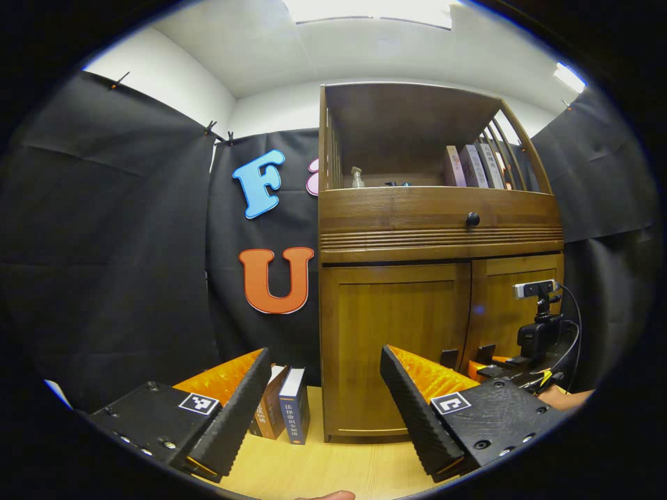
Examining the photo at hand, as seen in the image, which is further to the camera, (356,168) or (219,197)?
(219,197)

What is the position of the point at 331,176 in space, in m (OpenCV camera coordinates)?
(-0.005, -0.185, 0.471)

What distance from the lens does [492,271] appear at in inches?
12.82

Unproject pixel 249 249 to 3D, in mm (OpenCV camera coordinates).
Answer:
(-330, -2, 833)

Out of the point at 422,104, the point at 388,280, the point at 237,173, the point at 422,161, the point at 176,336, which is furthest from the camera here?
the point at 237,173

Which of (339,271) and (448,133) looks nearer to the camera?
(339,271)

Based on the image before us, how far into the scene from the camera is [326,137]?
0.438 meters

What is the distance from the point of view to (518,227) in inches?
12.41

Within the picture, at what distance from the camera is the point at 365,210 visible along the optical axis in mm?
365

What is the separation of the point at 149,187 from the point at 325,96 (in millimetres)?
681

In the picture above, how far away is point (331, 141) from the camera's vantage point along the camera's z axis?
1.714ft

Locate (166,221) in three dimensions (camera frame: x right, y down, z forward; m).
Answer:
(-0.602, -0.117, 0.632)

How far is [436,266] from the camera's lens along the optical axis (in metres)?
0.342

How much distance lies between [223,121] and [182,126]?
2.816 ft

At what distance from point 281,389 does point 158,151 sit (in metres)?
0.984

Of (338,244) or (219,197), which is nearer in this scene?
(338,244)

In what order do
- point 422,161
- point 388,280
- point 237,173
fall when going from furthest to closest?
point 237,173
point 422,161
point 388,280

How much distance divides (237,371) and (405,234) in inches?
12.68

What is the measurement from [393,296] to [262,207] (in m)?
0.698

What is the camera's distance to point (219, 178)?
34.14 inches

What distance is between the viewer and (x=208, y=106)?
3.648 feet

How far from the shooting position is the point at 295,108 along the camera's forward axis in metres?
1.299

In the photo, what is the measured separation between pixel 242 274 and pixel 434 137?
37.52 inches
